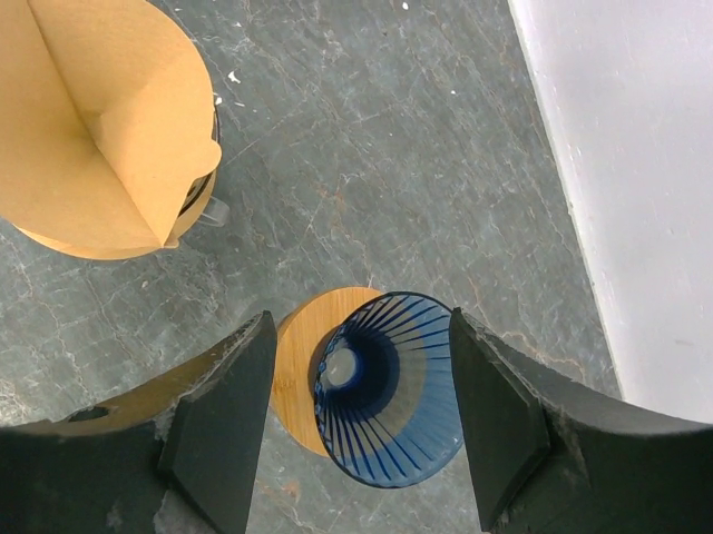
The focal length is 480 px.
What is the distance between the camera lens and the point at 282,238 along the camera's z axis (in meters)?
0.42

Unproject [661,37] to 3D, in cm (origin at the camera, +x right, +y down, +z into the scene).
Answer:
(30.0, -22.7, 46.4)

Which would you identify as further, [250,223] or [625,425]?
[250,223]

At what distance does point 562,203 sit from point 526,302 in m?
0.14

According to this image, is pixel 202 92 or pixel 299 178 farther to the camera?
pixel 299 178

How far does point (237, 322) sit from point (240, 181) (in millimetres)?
116

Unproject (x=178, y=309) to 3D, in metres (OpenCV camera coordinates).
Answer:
(-0.138, 0.033, 0.376)

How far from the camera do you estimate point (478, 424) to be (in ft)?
0.36

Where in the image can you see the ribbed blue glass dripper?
[389, 389]

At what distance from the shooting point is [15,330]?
12.89 inches

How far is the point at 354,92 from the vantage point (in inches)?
17.88

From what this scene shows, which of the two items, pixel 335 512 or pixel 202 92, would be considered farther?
pixel 335 512

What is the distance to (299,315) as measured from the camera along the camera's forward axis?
26.8 centimetres

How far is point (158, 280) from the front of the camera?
1.214 feet

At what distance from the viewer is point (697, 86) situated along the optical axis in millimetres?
453

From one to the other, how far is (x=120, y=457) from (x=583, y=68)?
0.61 metres

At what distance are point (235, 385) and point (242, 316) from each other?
303 mm

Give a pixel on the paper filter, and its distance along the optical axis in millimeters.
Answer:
(77,124), 254 millimeters

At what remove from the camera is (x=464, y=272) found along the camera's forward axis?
50.8 centimetres
